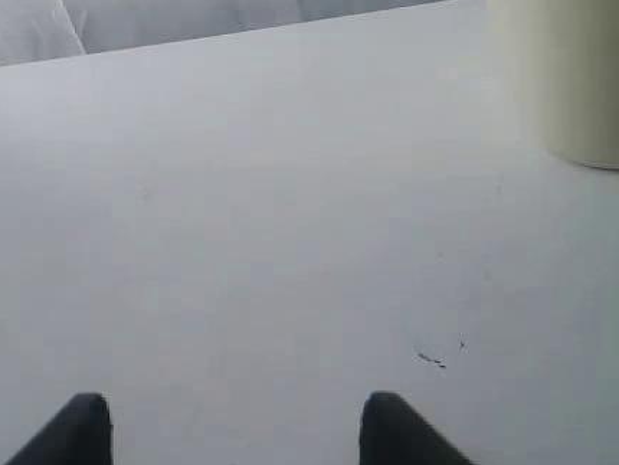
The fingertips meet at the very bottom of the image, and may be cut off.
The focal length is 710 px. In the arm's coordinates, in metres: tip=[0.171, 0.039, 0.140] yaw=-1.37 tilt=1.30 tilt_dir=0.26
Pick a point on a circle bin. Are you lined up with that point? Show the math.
Circle bin: pixel (588, 55)
Going straight down, the gripper lands: below the image
Gap right in the image ≈ 0.170 m
Gap up in the image ≈ 0.270 m
Image right, in the arm's axes = (cos(yaw), sin(yaw)) = (cos(-1.37), sin(-1.37)) = (0.199, -0.980)
Image up, in the arm's axes = (-sin(yaw), cos(yaw)) = (0.980, 0.199)
Move = gap right × image right + gap up × image up = 0.170 × (0.199, -0.980) + 0.270 × (0.980, 0.199) = (0.298, -0.113) m
New position = tip + move = (0.171, 0.039) + (0.298, -0.113) = (0.469, -0.074) m
Length of the move = √(0.298² + (-0.113)²) = 0.319 m
Lined up (within 0.02 m)? 0.319 ≥ 0.02, so no
